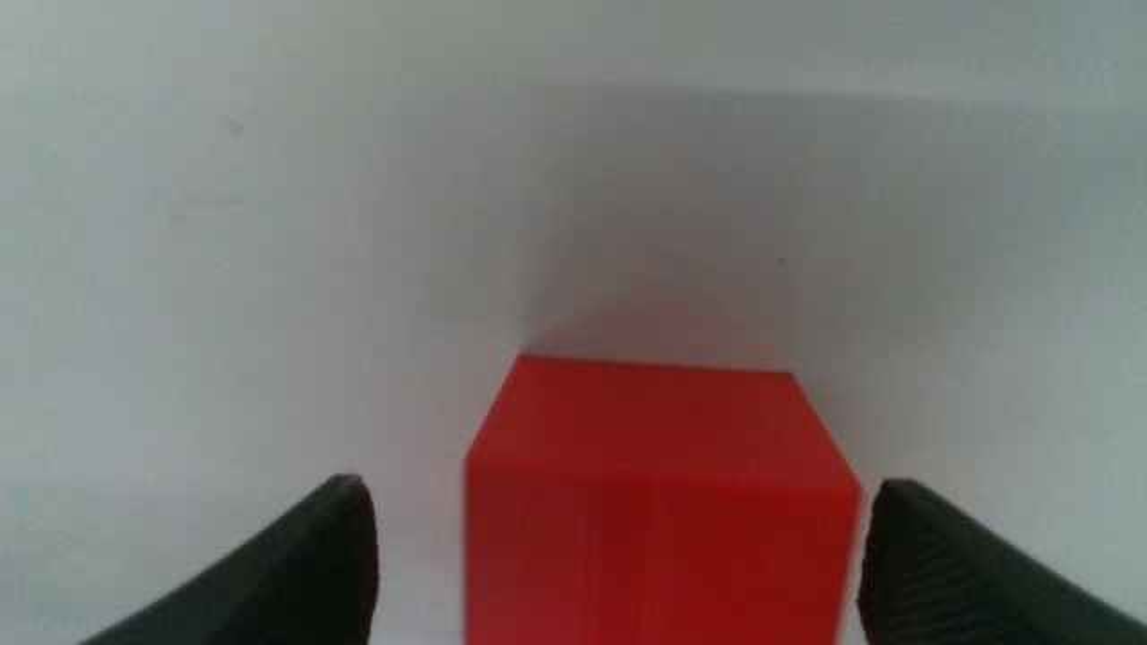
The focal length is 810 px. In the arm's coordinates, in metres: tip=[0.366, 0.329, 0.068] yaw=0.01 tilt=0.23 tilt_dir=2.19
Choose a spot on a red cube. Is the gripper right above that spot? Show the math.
Red cube: pixel (655, 497)
Spot straight below the gripper: (619, 539)
Gap right in the picture ≈ 0.005 m
Gap up in the picture ≈ 0.008 m
Picture right, in the arm's axes = (cos(yaw), sin(yaw)) = (cos(0.01), sin(0.01)) = (1.000, 0.010)
Picture up, in the arm's axes = (-sin(yaw), cos(yaw)) = (-0.010, 1.000)
Move = gap right × picture right + gap up × picture up = 0.005 × (1.000, 0.010) + 0.008 × (-0.010, 1.000) = (0.005, 0.008) m
New position = tip + move = (0.366, 0.329) + (0.005, 0.008) = (0.371, 0.337) m
Distance to move = √(0.005² + 0.008²) = 0.009 m
Lined up (within 0.02 m)? 0.009 < 0.02, so yes
